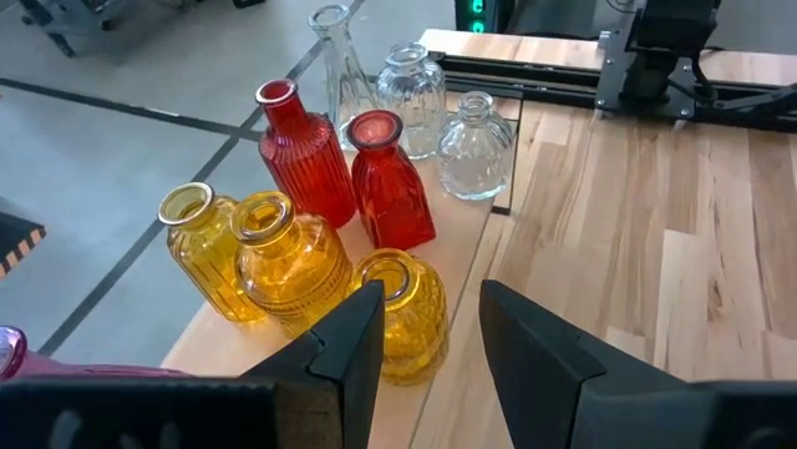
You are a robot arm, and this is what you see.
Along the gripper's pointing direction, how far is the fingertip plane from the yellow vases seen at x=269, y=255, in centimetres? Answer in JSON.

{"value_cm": 9.7}

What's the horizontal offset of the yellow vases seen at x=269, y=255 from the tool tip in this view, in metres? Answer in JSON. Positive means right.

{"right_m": -0.079}

